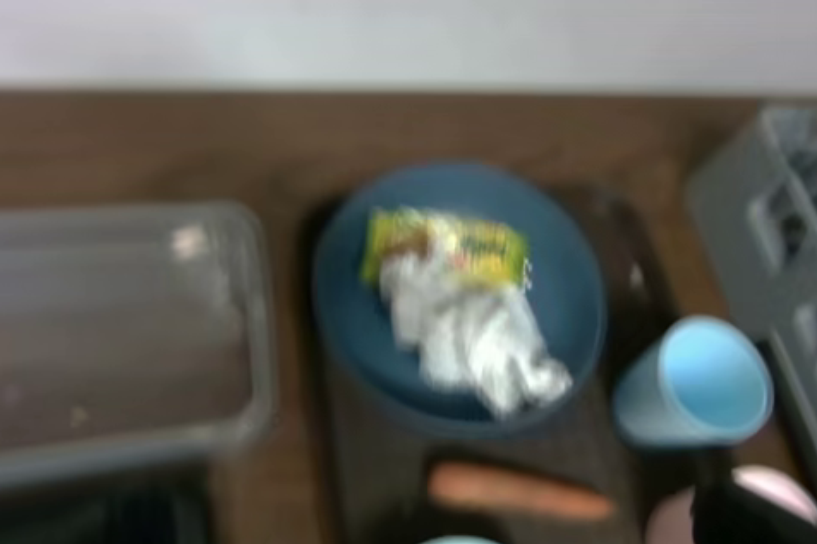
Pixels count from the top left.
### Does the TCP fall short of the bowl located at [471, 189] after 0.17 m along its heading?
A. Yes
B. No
A. Yes

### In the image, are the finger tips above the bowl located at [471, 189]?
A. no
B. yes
A. no

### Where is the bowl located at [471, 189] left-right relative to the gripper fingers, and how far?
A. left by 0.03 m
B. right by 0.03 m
B. right by 0.03 m

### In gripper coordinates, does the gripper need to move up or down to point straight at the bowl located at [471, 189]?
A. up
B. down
B. down

